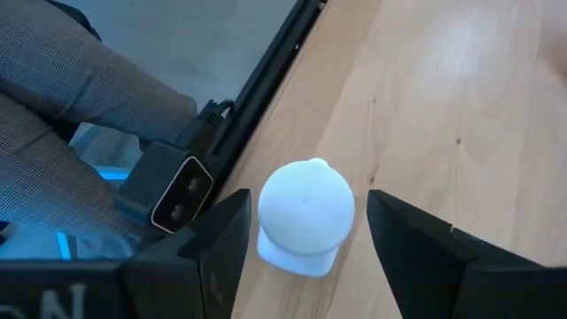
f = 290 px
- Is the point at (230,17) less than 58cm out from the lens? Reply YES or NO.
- NO.
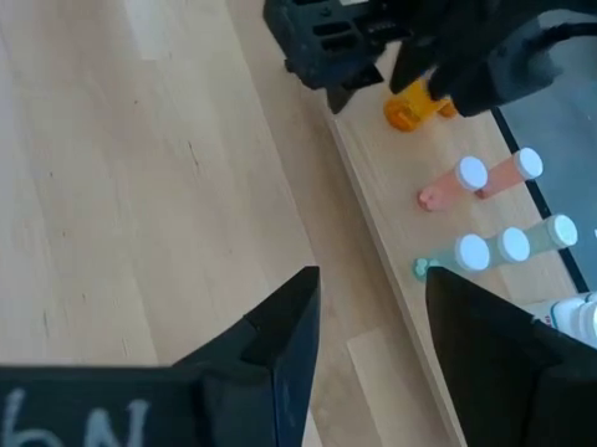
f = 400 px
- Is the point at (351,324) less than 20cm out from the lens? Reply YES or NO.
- NO.
